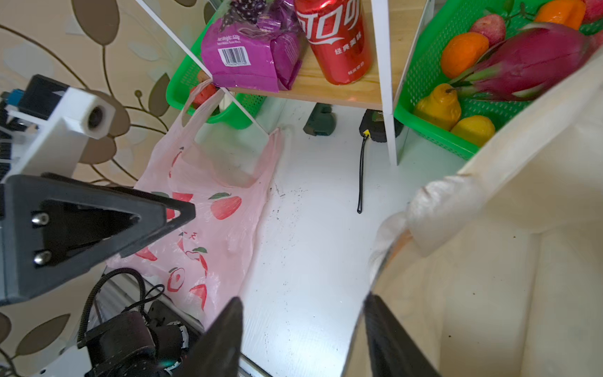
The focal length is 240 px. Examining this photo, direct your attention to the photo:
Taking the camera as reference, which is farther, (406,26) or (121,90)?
(121,90)

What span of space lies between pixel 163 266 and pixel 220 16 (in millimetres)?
459

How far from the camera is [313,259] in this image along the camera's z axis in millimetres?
416

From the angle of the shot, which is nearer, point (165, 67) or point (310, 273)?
point (310, 273)

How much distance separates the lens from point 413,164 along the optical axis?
39.5 centimetres

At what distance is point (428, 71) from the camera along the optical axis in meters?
0.372

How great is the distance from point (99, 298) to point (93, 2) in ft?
2.035

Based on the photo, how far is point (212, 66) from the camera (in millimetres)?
348

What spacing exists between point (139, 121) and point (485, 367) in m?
0.795

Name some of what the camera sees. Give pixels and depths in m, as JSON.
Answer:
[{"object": "cola can", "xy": [335, 24], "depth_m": 0.220}, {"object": "dragon fruit", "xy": [529, 61], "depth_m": 0.300}]

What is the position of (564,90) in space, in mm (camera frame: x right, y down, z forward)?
(122, -43, 105)

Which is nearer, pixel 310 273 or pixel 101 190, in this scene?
pixel 101 190

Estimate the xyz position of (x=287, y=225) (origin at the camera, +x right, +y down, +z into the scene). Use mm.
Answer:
(-25, 65, 456)

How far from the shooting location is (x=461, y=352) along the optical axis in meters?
0.302

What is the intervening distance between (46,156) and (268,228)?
342 millimetres

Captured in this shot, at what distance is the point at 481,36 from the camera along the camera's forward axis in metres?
0.348

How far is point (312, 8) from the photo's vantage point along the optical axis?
0.211 metres

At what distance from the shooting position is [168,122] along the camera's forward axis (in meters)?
0.671
